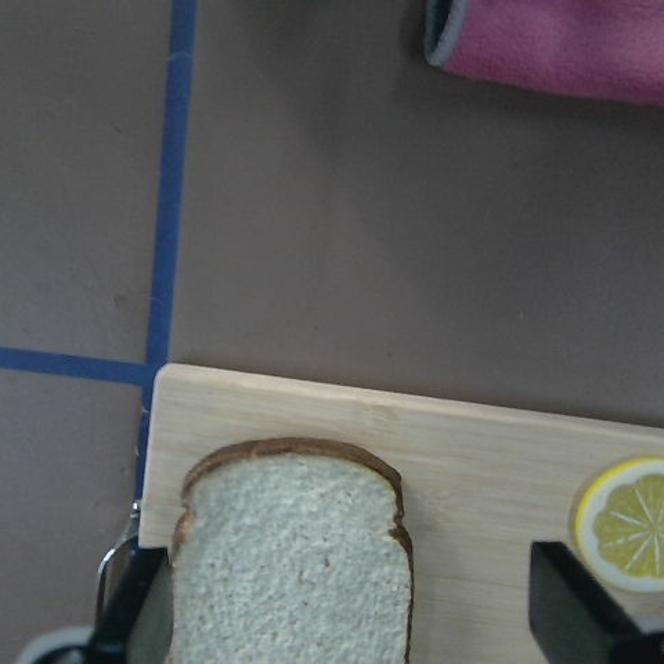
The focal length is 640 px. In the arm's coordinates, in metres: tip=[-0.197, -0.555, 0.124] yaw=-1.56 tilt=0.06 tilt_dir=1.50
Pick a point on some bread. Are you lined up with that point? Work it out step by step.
Bread: at (293, 552)
Spot straight below the gripper: (345, 451)
Offset right in the picture ≈ -0.021 m
Offset up in the picture ≈ -0.043 m
Picture right, in the arm's axes = (cos(yaw), sin(yaw)) = (cos(-1.56), sin(-1.56)) = (0.011, -1.000)
Picture up, in the arm's axes = (-sin(yaw), cos(yaw)) = (1.000, 0.011)
Move = offset right * picture right + offset up * picture up = -0.021 * (0.011, -1.000) + (-0.043) * (1.000, 0.011) = (-0.043, 0.021) m
Goal = tip + move = (-0.197, -0.555) + (-0.043, 0.021) = (-0.240, -0.534) m
Distance to move = sqrt((-0.043)^2 + 0.021^2) = 0.048 m
Lined up (within 0.02 m)? 0.048 >= 0.02, so no
